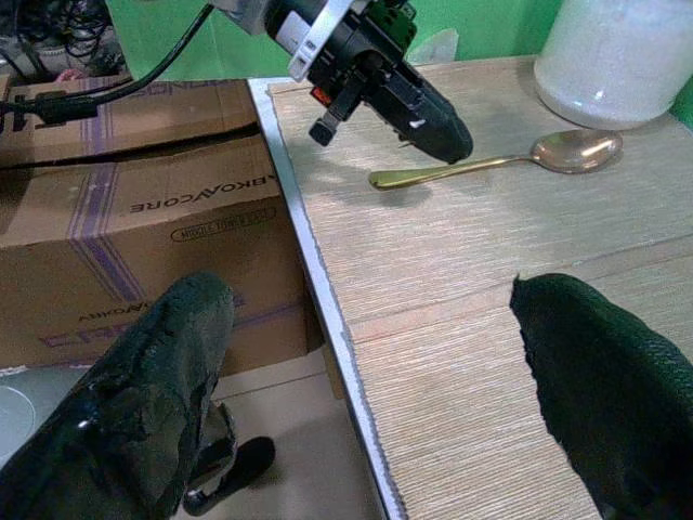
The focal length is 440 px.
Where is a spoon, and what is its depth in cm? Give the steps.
Position in the image: (574, 151)
Opposite edges: (371, 174), (621, 146)
Apparent size = √((621 − 371)² + (174 − 146)²) = 252 px
Physical size ≈ 19.2 cm
Depth = focal length × physical size ÷ apparent size = 440 × 19.2 ÷ 252 = 33.5 cm
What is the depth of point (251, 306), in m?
0.717
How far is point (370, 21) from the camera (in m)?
0.226
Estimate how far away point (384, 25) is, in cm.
23.0
